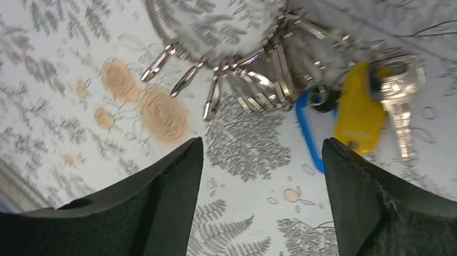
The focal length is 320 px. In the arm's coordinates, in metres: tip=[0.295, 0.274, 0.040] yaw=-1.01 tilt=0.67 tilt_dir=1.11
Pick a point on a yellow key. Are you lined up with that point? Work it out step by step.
Yellow key: pixel (360, 118)
Spot straight below the gripper: (286, 120)
Offset right in the picture ≈ 0.040 m
Offset up in the picture ≈ 0.009 m
Picture right, in the arm's axes = (cos(yaw), sin(yaw)) = (cos(-1.01), sin(-1.01)) = (0.532, -0.847)
Picture up, in the arm's axes = (-sin(yaw), cos(yaw)) = (0.847, 0.532)
Move = offset right * picture right + offset up * picture up = 0.040 * (0.532, -0.847) + 0.009 * (0.847, 0.532) = (0.029, -0.029) m
New position = tip + move = (0.295, 0.274) + (0.029, -0.029) = (0.324, 0.245) m
Length of the move = sqrt(0.029^2 + (-0.029)^2) = 0.041 m
Lined up (within 0.02 m)? 0.041 >= 0.02, so no
